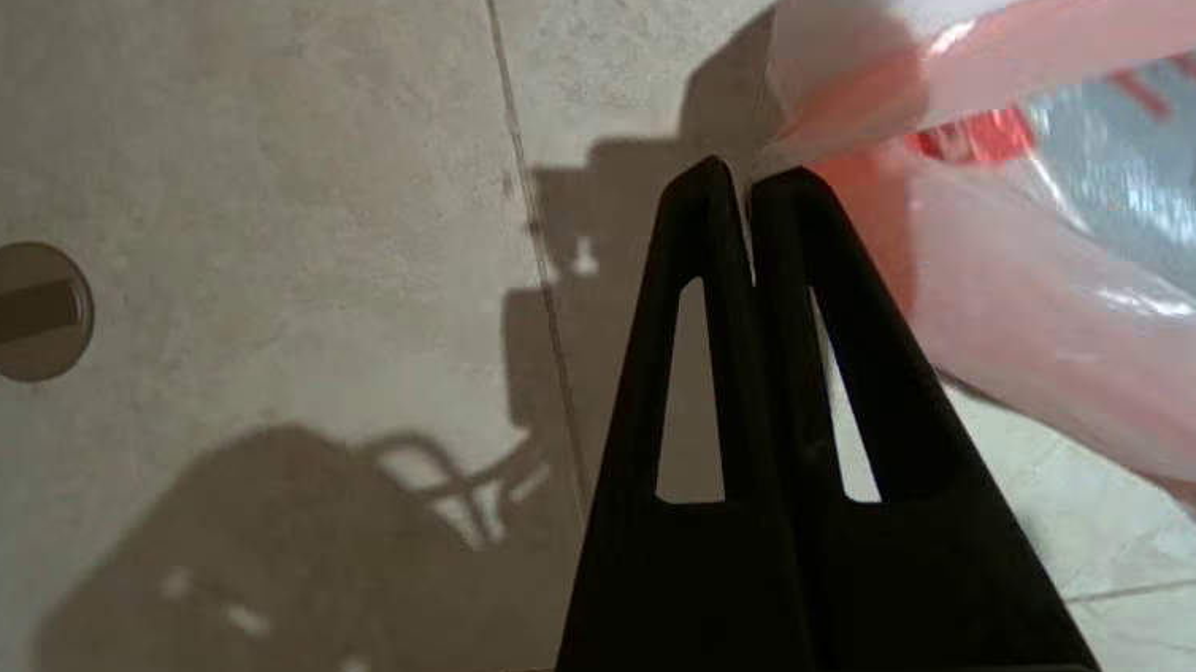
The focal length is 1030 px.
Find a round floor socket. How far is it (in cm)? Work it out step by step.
Position in the image: (27, 309)
Opposite edges: (29, 241), (29, 382)
Apparent size = 382 - 241 = 141 px
Actual size ~ 6.0 cm
Distance from the camera = focal length * actual size / apparent size = 1030 * 6.0 / 141 = 43.8 cm
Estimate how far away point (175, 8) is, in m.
0.42
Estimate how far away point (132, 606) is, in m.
0.43
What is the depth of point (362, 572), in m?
0.42
